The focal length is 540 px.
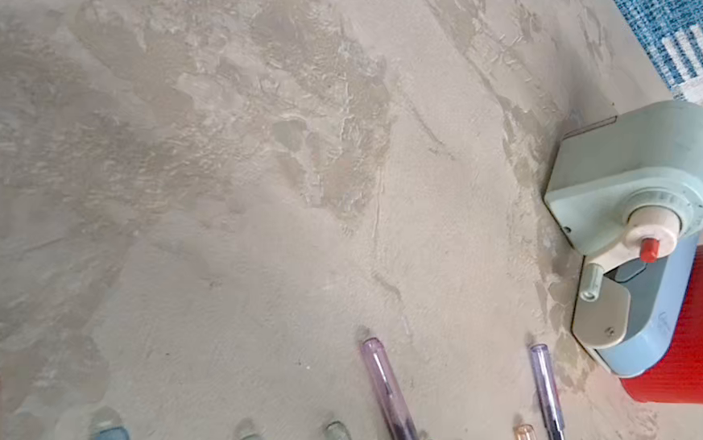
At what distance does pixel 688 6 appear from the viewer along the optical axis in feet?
1.617

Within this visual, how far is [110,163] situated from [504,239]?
0.194m

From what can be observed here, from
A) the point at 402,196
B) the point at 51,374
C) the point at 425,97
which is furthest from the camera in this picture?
the point at 425,97

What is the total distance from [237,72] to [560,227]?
218mm

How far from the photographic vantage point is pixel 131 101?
6.98 inches

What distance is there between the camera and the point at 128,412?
6.08 inches

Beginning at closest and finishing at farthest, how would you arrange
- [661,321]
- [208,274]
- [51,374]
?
[51,374]
[208,274]
[661,321]

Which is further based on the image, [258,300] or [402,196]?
[402,196]

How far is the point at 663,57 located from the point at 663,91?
0.060 meters

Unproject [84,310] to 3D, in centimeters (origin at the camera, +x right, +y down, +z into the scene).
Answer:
(-7.1, 2.4, 15.5)

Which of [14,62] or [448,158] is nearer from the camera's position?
[14,62]

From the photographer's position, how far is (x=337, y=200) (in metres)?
0.220

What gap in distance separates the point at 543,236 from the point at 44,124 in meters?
0.251

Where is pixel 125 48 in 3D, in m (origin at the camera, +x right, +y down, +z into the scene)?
(-0.066, -0.046, 0.180)

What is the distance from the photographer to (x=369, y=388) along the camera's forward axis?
0.209 m

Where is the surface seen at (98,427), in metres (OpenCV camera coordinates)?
(-0.067, 0.053, 0.150)

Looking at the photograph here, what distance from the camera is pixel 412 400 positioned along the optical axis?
8.70 inches

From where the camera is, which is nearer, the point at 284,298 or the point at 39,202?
the point at 39,202

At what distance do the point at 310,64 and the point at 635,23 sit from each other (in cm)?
43.4

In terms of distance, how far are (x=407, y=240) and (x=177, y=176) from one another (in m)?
0.101

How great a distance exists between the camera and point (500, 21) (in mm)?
328

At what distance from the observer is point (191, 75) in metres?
0.192

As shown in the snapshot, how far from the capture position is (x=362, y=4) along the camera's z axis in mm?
253
